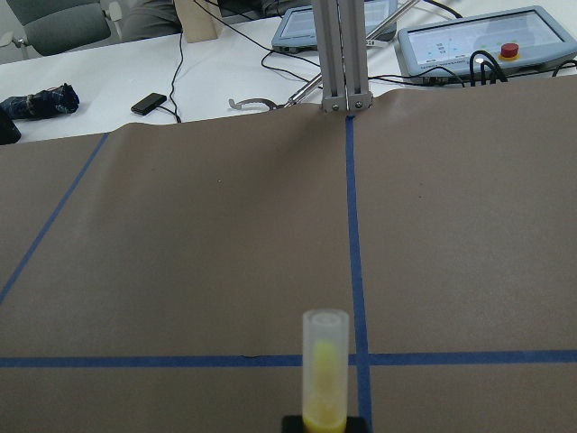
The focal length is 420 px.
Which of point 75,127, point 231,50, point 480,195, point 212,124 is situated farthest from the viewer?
point 231,50

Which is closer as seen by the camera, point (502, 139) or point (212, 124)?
point (502, 139)

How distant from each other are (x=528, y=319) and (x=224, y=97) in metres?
0.746

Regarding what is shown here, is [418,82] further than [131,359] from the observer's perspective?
Yes

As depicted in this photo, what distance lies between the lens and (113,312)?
1.402 ft

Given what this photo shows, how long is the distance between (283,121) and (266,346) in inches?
14.00

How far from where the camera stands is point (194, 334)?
15.40 inches

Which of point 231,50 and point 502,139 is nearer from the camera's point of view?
point 502,139

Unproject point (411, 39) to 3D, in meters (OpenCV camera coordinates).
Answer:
(0.261, -0.374, 0.884)

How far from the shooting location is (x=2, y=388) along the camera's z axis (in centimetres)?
38.9

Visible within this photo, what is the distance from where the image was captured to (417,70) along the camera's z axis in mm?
787

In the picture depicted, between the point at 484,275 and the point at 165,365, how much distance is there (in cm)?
29.9

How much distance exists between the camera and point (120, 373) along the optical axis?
1.237 feet

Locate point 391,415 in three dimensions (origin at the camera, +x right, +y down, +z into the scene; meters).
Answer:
(0.077, 0.149, 0.310)

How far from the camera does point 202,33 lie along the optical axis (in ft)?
3.763

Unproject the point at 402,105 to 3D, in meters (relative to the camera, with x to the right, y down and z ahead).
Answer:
(0.160, -0.155, 0.586)

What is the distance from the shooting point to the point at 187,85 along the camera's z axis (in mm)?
987

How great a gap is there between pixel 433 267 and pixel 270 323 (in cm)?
16.1

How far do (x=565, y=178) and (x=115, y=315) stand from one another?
0.490 metres

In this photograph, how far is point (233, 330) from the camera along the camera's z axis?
1.267 ft

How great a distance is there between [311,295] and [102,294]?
8.97 inches

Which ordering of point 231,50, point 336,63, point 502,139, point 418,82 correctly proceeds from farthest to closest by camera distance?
point 231,50 → point 418,82 → point 336,63 → point 502,139

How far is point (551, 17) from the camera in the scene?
0.823 m
